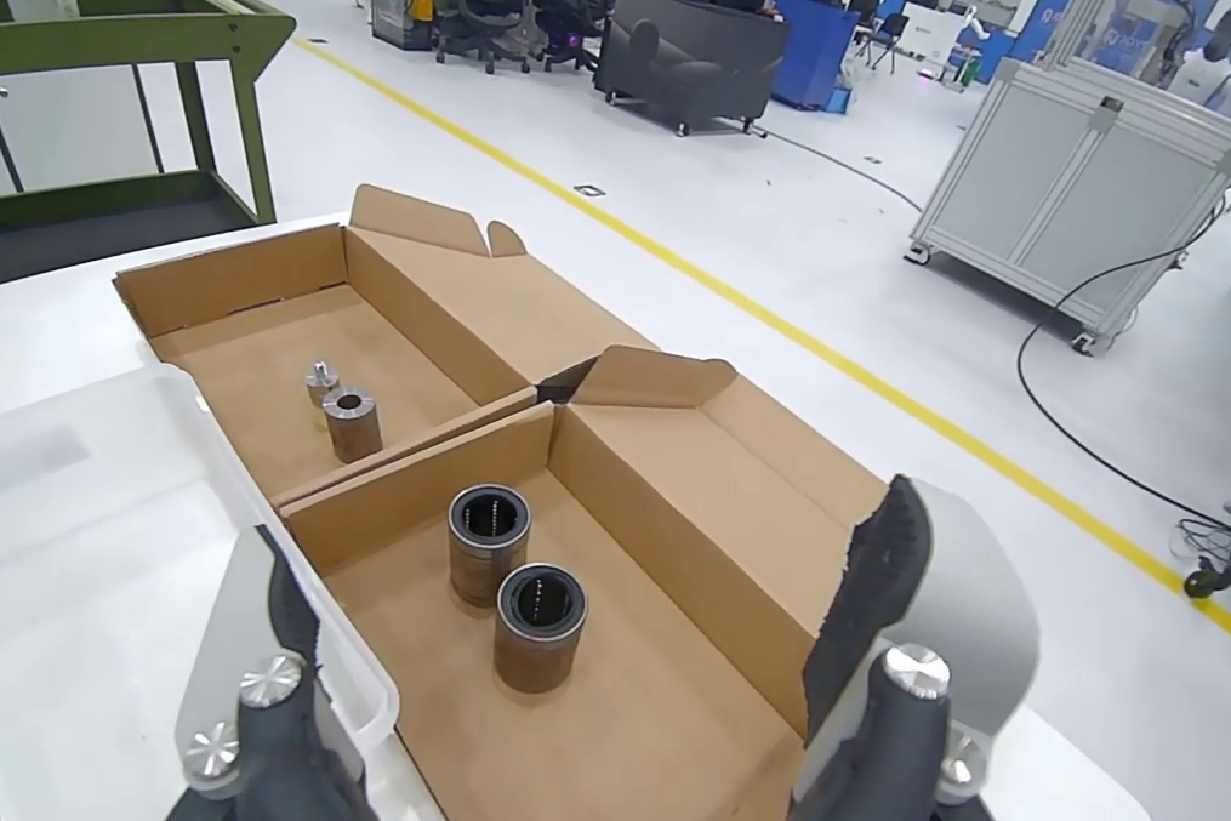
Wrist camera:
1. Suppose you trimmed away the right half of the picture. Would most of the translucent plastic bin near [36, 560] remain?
Yes.
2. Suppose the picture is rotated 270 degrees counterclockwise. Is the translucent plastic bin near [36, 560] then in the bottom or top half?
Top.
